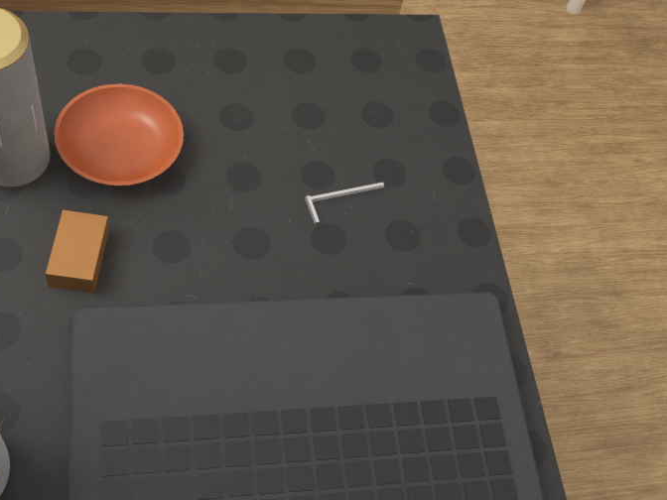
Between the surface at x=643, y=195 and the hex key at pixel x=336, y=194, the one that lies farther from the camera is the surface at x=643, y=195.
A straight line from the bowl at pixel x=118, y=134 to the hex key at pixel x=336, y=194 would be 172mm long.
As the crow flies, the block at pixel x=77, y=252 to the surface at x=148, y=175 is 84mm.
